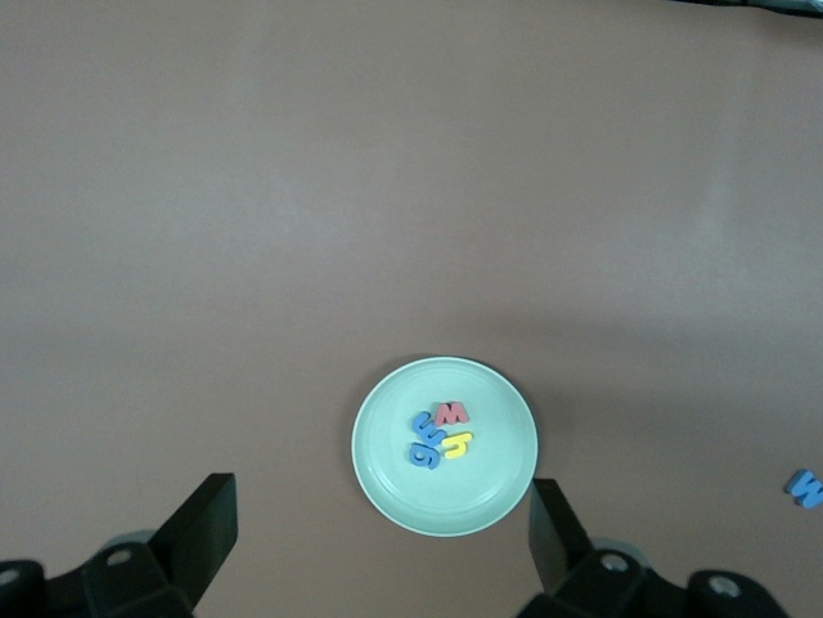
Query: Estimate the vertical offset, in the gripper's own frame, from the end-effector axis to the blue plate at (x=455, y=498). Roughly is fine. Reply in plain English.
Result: The up/down offset of the blue plate at (x=455, y=498) from the tool axis, in the gripper frame, is 179 mm down.
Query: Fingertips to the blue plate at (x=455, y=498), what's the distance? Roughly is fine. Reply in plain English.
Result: The separation between the fingertips and the blue plate measures 424 mm.
